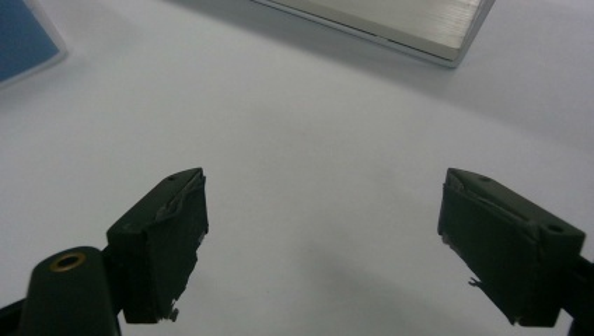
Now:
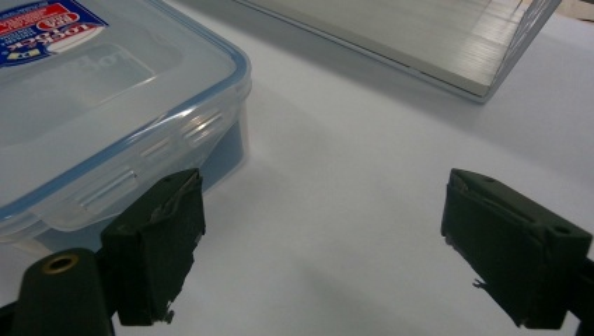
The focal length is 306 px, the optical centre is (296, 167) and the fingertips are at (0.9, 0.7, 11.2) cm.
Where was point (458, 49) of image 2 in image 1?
[426, 13]
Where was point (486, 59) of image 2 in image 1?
[455, 21]
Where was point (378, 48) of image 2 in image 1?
[343, 18]
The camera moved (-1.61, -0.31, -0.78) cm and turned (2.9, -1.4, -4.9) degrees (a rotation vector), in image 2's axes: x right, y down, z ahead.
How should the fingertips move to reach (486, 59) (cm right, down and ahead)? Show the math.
Match in image 1: (455, 21)
Lens distortion: small
Without the rotation = (455, 21) rotated by (-2.9, 1.4, 4.9) degrees = (472, 52)
Shift in x = 472 - 486 = -14 px
Pixels from centre = 472 - 296 = 176 px
Depth = (focal length * move right - pixels from centre * move ahead) / shift = (306 * (-1.61) - 176 * (-0.78)) / (-14) = (-492.66 - (-137.28)) / (-14) = -355.38 / (-14) = 25.4 cm
Right of the camera ≈ 16.0 cm
Down from the camera ≈ -9.1 cm
Offset = (right, down, depth) - fingertips = (16.0, -9.1, 25.4) - (0.9, 0.7, 11.2) = (15.1, -9.8, 14.2) cm
Would closing now pinch that exact spot? no
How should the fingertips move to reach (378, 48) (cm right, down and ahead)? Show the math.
Match in image 1: (343, 18)
Lens distortion: small
Without the rotation = (343, 18) rotated by (-2.9, 1.4, 4.9) degrees = (361, 41)
Shift in x = 361 - 378 = -17 px
Pixels from centre = 361 - 296 = 65 px
Depth = (focal length * move right - pixels from centre * move ahead) / shift = (306 * (-1.61) - 65 * (-0.78)) / (-17) = (-492.66 - (-50.7)) / (-17) = -441.96 / (-17) = 26.0 cm
Right of the camera ≈ 7.1 cm
Down from the camera ≈ -10.2 cm
Offset = (right, down, depth) - fingertips = (7.1, -10.2, 26.0) - (0.9, 0.7, 11.2) = (6.2, -10.9, 14.8) cm
Would closing now pinch that exact spot? no
